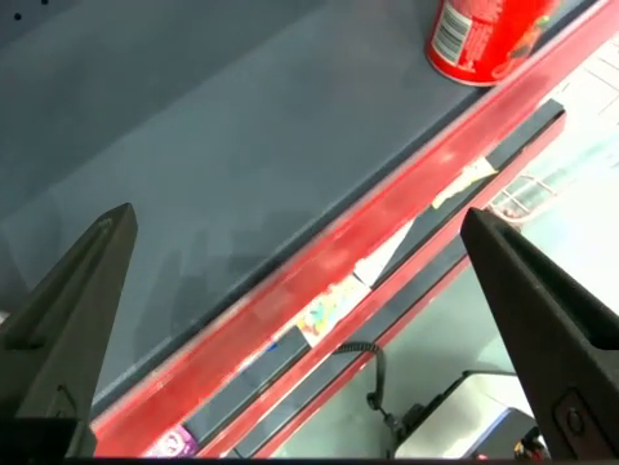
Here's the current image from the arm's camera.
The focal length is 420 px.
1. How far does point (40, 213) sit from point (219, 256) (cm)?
12.4 centimeters.
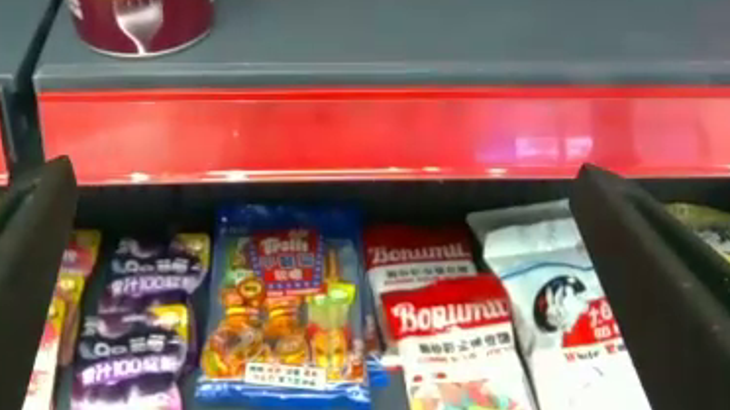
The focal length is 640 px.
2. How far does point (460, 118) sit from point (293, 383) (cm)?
37.0 centimeters.
